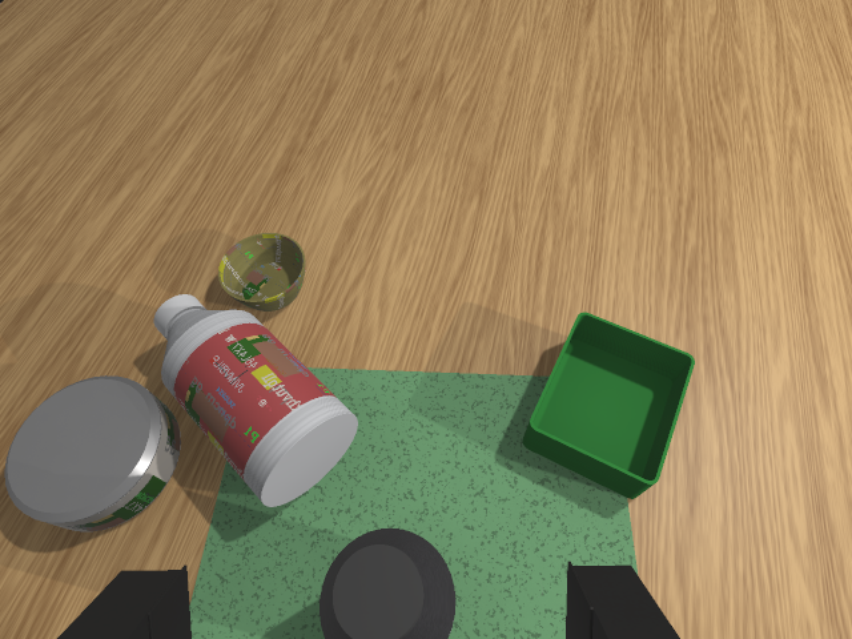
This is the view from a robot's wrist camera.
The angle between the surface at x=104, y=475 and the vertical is 90 deg.
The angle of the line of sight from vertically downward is 31 deg.
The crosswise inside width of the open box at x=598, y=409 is 2.7 inches.
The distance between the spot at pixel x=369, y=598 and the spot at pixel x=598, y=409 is 8.0 inches.
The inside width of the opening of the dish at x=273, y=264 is 2.3 inches.
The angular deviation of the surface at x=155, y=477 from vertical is 0 deg.
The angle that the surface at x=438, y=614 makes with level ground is 60 deg.
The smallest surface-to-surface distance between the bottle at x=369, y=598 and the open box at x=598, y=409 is 3.4 inches.
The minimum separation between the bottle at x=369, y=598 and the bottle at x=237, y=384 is 2.2 inches.
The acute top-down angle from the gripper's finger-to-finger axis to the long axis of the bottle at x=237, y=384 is 45 deg.
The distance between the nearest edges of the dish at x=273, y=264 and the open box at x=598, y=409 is 7.0 inches.
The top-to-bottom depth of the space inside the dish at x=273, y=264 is 0.9 inches.
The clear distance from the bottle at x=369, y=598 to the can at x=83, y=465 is 5.1 inches.
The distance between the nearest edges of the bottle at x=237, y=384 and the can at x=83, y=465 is 0.4 inches.
